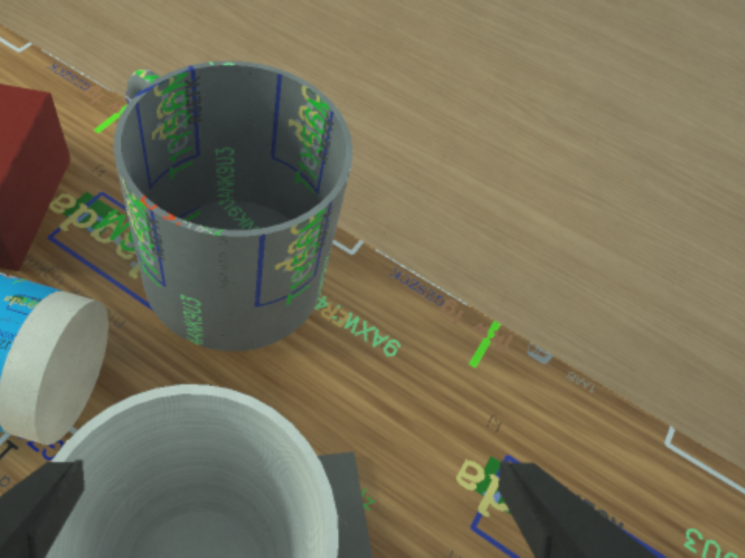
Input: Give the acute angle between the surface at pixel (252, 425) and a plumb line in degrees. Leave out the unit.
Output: 7
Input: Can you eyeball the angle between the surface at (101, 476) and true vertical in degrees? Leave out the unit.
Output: 7
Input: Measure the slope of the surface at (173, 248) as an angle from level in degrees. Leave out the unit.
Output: 90
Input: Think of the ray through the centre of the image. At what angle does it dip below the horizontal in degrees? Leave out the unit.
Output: 56
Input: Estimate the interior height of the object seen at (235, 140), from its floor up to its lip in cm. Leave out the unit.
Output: 9.3
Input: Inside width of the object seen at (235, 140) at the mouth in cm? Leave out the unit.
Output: 8.9
